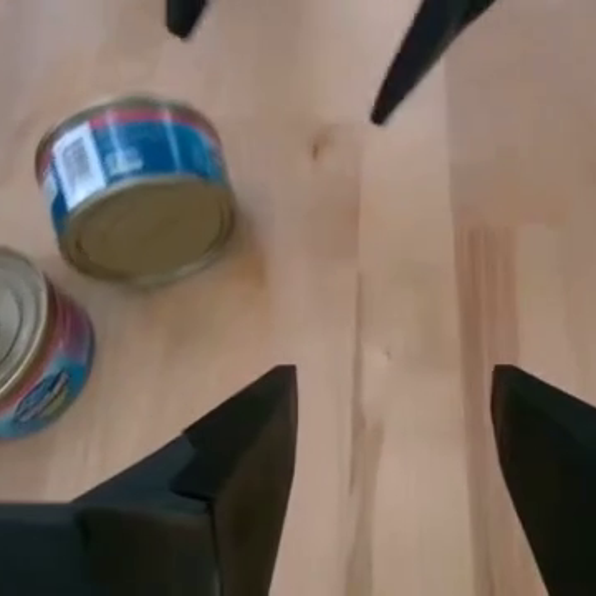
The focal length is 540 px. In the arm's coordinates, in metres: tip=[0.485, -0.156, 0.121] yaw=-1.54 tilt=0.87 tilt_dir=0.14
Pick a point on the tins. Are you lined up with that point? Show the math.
Tins: pixel (136, 186)
Spot straight below the gripper: (402, 499)
Gap right in the image ≈ -0.096 m
Gap up in the image ≈ 0.106 m
Image right, in the arm's axes = (cos(yaw), sin(yaw)) = (cos(-1.54), sin(-1.54)) = (0.031, -1.000)
Image up, in the arm's axes = (-sin(yaw), cos(yaw)) = (1.000, 0.031)
Move = gap right * image right + gap up * image up = -0.096 * (0.031, -1.000) + 0.106 * (1.000, 0.031) = (0.103, 0.099) m
New position = tip + move = (0.485, -0.156) + (0.103, 0.099) = (0.588, -0.057) m
Distance to move = sqrt(0.103^2 + 0.099^2) = 0.143 m
Lined up (within 0.02 m)? 0.143 >= 0.02, so no
